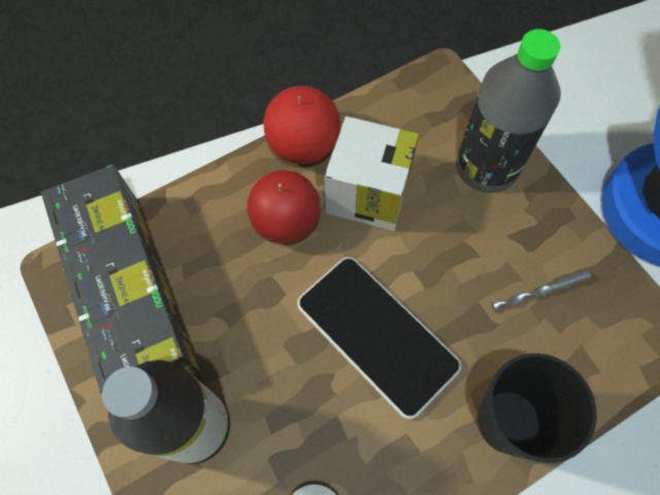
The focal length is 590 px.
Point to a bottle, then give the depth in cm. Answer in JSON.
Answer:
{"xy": [165, 413], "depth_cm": 38.1}

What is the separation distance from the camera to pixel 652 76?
0.672 metres

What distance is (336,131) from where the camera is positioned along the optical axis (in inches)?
23.36

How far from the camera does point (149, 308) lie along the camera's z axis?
0.499 m

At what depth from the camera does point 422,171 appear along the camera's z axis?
626 mm

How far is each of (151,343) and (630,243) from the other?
18.01 inches

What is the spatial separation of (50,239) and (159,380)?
0.294 m

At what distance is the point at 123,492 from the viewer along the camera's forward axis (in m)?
0.505

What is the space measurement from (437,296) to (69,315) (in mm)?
357

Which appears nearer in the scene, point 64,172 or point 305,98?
point 305,98

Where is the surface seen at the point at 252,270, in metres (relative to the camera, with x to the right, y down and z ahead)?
(-0.077, 0.023, 0.584)

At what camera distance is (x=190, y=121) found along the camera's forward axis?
150.0 centimetres

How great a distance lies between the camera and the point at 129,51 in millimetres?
1594

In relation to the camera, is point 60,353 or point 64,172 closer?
point 60,353

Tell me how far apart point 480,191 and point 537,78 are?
6.28 inches

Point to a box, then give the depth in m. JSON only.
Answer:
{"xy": [369, 172], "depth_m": 0.539}

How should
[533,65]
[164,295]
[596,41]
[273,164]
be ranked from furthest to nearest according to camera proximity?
[596,41] > [273,164] > [164,295] > [533,65]

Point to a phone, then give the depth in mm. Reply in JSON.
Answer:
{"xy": [380, 337], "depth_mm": 547}

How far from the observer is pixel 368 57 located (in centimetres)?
157.3

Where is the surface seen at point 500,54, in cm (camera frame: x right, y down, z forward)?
(20.0, -22.6, 68.8)
